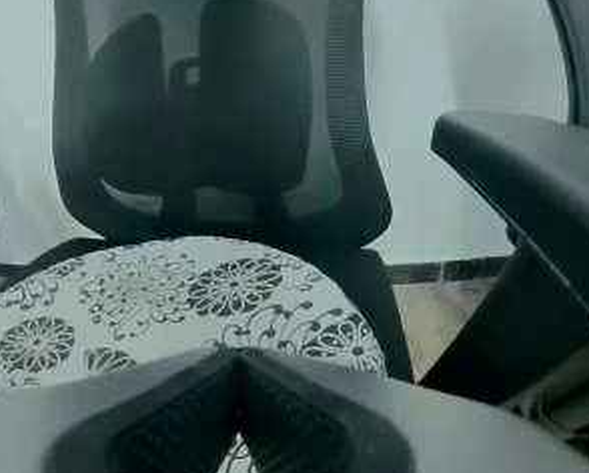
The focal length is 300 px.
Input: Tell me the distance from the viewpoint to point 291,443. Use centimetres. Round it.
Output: 8 centimetres
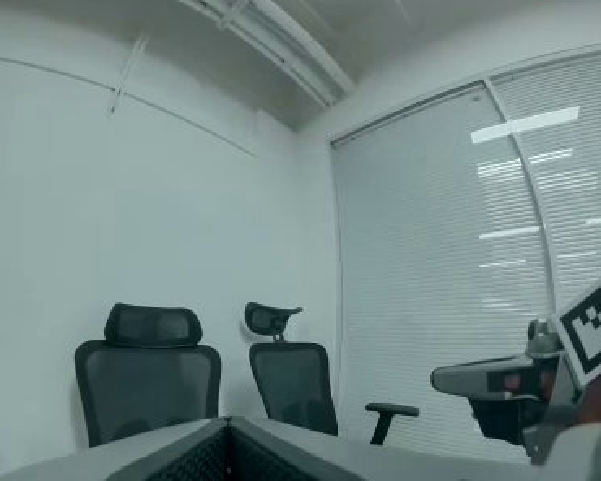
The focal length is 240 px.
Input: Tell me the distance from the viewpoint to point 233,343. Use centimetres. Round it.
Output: 110 centimetres
